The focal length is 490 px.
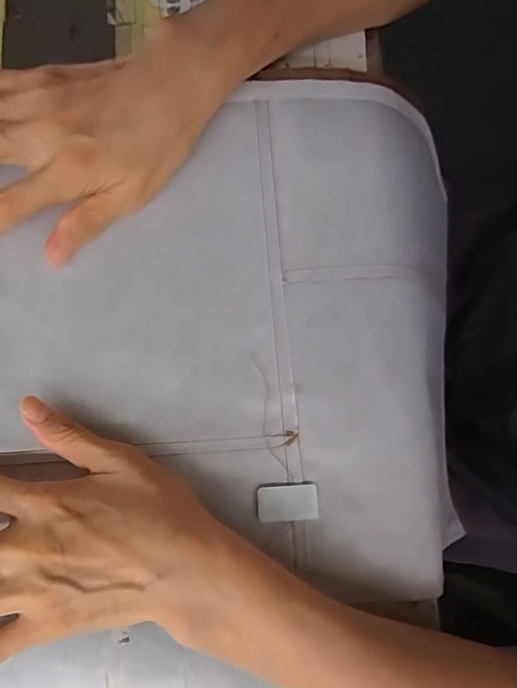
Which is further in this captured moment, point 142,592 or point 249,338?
point 249,338

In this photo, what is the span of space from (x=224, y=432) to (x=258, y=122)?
0.635 feet

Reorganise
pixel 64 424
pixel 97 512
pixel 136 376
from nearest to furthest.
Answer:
pixel 97 512 < pixel 64 424 < pixel 136 376

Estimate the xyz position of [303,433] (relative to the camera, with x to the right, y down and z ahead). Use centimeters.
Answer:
(2.5, 5.1, 27.2)

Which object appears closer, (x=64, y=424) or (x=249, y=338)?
(x=64, y=424)

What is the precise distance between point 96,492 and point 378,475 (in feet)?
0.488

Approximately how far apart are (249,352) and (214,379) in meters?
0.026

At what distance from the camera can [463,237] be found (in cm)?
56.6

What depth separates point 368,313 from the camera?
0.291 m

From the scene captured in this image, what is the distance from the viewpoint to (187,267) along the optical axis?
0.298m

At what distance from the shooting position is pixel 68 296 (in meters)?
0.288

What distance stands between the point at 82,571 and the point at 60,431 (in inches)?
2.83

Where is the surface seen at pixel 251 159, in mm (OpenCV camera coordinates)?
(-5, -112, 315)

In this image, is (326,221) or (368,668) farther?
(326,221)

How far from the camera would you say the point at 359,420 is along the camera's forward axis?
275 mm

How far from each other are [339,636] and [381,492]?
8.2 cm

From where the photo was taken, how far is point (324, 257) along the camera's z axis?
0.990 ft

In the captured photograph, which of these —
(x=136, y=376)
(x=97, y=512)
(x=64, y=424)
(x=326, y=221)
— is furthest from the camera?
(x=326, y=221)

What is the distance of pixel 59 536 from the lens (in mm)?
216

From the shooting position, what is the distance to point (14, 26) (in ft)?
1.114

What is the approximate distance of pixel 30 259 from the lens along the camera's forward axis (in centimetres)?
29.0

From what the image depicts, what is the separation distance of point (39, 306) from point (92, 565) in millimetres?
151

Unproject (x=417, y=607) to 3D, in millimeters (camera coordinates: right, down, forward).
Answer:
(84, 141, 252)
